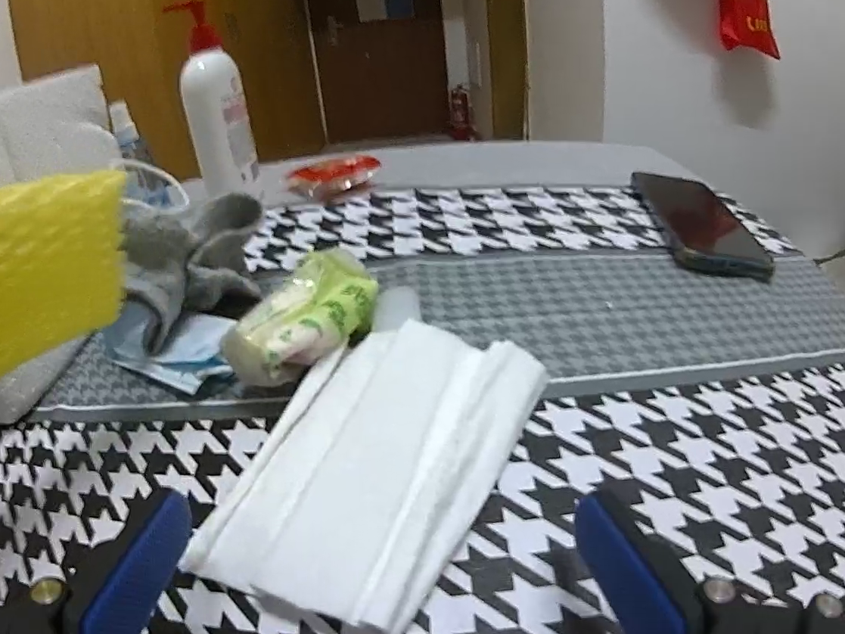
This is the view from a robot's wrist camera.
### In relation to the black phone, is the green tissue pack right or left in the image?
Left.

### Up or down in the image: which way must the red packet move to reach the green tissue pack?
Down.

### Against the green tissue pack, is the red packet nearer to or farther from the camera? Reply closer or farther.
Farther.

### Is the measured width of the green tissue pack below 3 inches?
Yes.

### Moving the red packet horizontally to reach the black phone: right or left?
Right.

